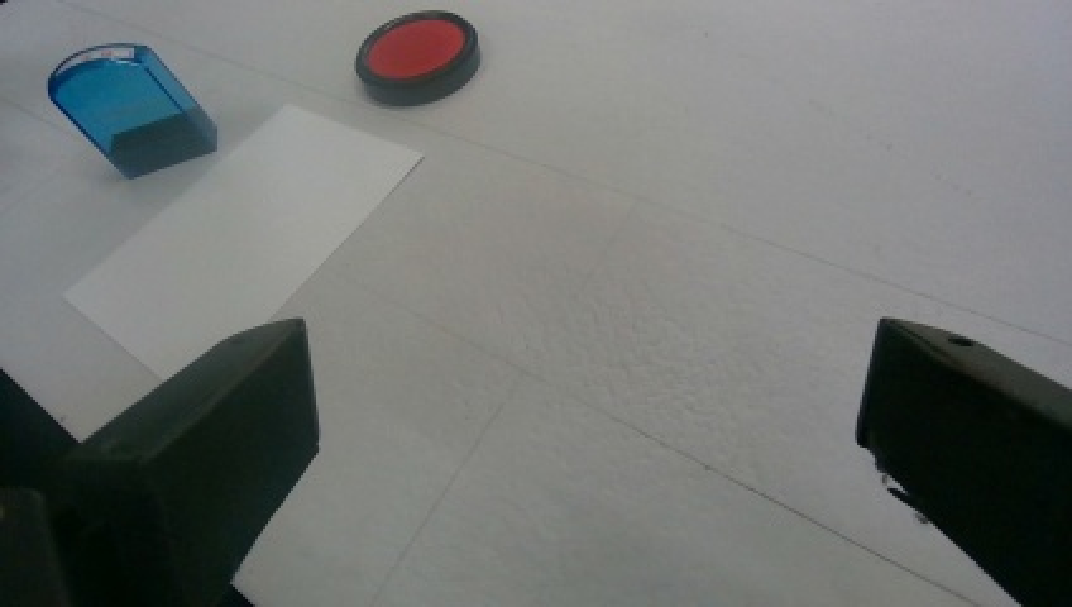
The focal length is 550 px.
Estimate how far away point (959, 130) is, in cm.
23.0
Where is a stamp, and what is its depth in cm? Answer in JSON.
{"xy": [130, 107], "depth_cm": 26.4}
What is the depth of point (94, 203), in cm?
28.6
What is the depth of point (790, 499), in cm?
16.4
